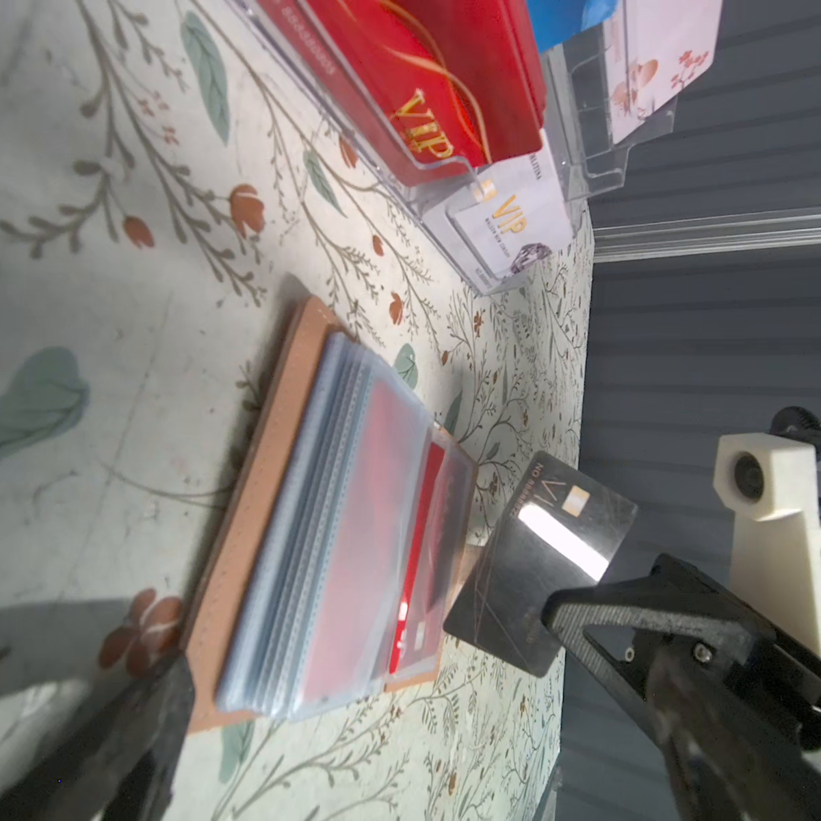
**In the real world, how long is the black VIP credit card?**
close to 9 centimetres

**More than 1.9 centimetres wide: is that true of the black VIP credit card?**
Yes

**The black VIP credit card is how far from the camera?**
Looks like 20 centimetres.

